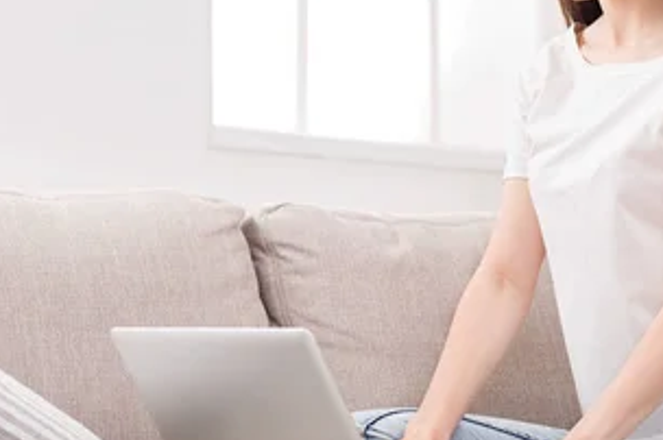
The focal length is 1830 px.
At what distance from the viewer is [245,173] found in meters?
3.43

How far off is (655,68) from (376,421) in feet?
1.67

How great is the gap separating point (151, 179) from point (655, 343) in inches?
59.1

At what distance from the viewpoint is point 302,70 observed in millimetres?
3831

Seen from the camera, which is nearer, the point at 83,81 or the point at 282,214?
the point at 282,214

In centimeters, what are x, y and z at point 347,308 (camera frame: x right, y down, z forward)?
(2, 12, 248)

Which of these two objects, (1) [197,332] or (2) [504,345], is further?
(2) [504,345]

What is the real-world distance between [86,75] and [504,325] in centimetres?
118

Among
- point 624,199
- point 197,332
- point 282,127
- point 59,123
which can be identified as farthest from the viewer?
point 282,127

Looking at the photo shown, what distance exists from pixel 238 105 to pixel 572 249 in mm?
1785

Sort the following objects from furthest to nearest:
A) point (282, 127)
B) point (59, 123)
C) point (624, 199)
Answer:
point (282, 127), point (59, 123), point (624, 199)

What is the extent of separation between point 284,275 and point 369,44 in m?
1.62

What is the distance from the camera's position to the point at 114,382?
225 cm

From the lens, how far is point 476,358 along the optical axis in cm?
217

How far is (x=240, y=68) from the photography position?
12.4 feet

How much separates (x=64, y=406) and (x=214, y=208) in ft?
1.34

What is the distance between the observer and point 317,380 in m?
1.61

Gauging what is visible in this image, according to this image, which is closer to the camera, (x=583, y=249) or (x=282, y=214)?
(x=583, y=249)

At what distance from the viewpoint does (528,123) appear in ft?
7.33

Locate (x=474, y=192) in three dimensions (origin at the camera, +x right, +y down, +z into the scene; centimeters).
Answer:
(31, -6, 396)

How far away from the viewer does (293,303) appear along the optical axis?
2477mm

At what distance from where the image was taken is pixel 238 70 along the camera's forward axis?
3774 mm

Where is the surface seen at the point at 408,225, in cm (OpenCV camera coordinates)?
(11, 1, 264)
